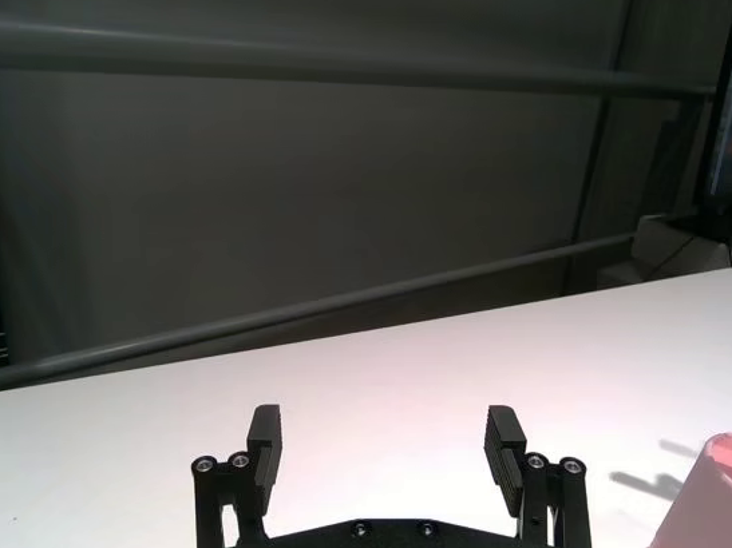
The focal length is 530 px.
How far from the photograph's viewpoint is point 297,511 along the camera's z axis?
0.285 meters

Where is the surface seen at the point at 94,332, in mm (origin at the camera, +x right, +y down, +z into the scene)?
(-426, 91, 810)

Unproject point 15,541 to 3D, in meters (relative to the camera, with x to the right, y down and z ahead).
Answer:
(-0.173, 0.133, 0.253)

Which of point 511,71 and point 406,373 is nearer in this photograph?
point 406,373

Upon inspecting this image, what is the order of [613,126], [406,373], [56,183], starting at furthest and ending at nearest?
[613,126], [56,183], [406,373]

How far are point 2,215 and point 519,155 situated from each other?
103.6 cm

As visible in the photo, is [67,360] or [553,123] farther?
[553,123]

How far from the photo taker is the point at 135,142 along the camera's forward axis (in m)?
0.745

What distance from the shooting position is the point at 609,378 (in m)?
0.443

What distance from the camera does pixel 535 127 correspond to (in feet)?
4.087

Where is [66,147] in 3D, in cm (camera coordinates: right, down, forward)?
(-40.7, -17.2, 70.0)

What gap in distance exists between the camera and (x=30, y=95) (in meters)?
0.663

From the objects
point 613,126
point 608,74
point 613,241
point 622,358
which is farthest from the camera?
point 613,126

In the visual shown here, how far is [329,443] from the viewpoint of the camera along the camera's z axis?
34.0 centimetres

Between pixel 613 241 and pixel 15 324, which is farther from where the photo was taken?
pixel 613 241

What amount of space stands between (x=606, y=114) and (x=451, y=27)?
1.995 ft

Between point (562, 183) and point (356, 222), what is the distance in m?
0.652

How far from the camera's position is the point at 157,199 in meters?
0.791

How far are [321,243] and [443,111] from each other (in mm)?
367

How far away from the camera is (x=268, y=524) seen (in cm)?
27.4

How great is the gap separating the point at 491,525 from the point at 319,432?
0.122 meters

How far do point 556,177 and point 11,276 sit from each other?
1.199 m

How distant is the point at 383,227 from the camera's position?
1.076 metres
